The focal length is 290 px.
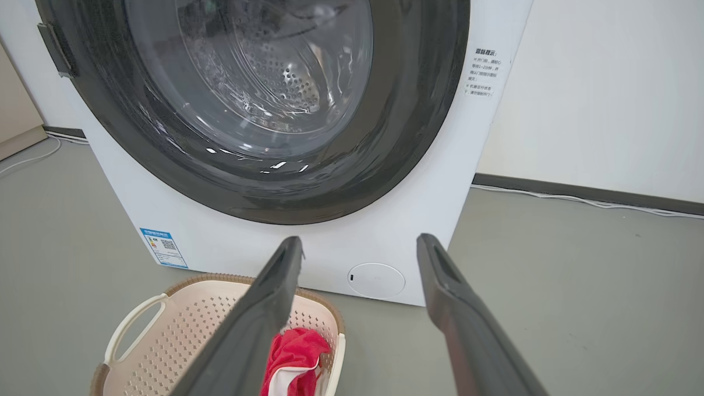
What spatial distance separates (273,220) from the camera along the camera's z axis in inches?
18.24

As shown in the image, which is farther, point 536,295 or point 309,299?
point 536,295

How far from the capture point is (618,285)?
688 millimetres

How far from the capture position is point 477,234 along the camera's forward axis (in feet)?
2.77

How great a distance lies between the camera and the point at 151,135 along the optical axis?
1.422 feet

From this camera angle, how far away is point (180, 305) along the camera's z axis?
46.2 centimetres

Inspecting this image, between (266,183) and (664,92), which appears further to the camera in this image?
(664,92)

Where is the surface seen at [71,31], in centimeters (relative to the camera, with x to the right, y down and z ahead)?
(-34.2, -20.3, 35.1)

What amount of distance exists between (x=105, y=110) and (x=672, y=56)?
1250 millimetres

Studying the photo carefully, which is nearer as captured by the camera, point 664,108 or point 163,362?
point 163,362

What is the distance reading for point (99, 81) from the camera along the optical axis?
38.7 centimetres

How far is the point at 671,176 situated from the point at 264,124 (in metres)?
1.26

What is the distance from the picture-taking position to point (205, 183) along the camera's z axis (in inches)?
18.13

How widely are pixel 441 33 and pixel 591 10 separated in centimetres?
70.8

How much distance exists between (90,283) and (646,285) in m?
1.35

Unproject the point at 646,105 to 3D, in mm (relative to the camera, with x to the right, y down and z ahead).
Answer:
(838, -266, 798)

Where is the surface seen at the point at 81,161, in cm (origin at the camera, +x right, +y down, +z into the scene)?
(-105.5, -14.5, 111.7)

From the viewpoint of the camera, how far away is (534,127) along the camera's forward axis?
88.5 cm

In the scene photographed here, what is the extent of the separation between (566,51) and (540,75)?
0.253 ft

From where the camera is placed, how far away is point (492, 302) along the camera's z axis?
25.06 inches

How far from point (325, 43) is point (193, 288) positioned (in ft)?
1.40
